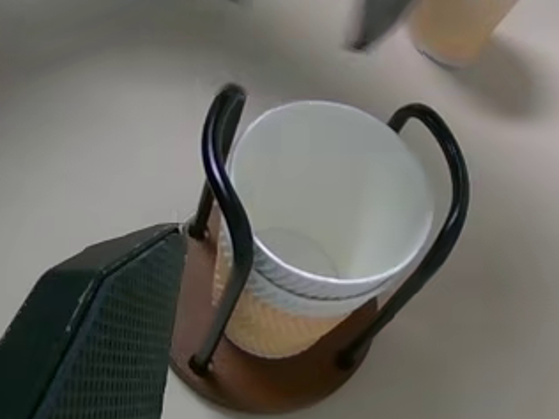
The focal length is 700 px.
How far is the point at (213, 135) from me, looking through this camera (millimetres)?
199 mm

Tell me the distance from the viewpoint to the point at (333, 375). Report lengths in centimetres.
30.4 cm

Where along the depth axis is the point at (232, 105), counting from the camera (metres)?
0.212 m

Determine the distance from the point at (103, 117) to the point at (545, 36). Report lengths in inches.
12.0 in

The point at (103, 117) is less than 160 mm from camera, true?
no

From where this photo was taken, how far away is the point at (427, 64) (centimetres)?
43.0 cm

